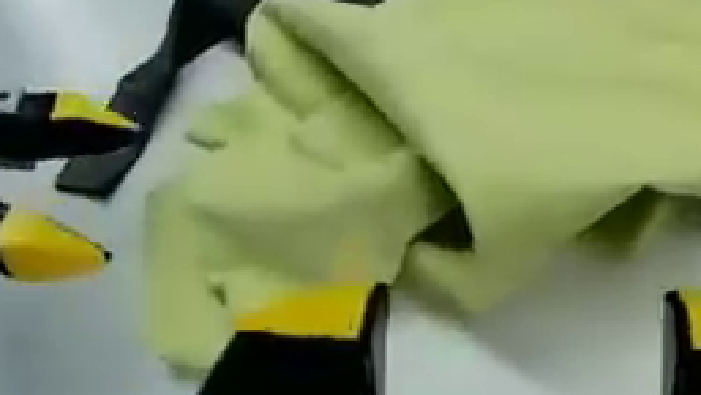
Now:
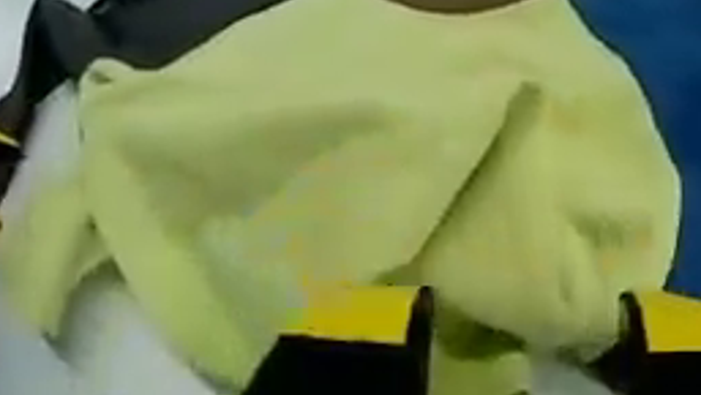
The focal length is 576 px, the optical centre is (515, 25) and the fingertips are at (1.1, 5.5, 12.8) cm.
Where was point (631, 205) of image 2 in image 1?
out of view
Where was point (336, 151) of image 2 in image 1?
[501, 103]
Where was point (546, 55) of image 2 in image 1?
[692, 21]
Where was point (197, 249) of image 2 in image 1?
[361, 190]
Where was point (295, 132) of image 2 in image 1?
[461, 87]
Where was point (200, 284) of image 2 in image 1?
[362, 223]
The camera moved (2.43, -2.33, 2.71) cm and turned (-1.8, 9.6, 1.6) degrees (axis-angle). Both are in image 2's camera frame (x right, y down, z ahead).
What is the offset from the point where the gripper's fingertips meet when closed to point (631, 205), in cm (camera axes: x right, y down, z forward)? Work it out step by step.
In image 1: out of view, so can't triangulate
Estimated depth ≈ 15.7 cm
Right of the camera ≈ 3.3 cm
Down from the camera ≈ 5.2 cm
Offset = (right, down, depth) − fingertips = (3.3, 5.2, 15.7) − (1.1, 5.5, 12.8) = (2.2, -0.3, 2.9) cm
Is that point where the fingertips would close? no
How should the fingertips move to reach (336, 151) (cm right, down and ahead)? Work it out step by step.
In image 1: (501, 103)
Lens distortion: too large to triangulate
Estimated depth ≈ 15.2 cm
Right of the camera ≈ -5.0 cm
Down from the camera ≈ 3.5 cm
Offset = (right, down, depth) − fingertips = (-5.0, 3.5, 15.2) − (1.1, 5.5, 12.8) = (-6.1, -2.0, 2.4) cm
Is that point where the fingertips would close? no
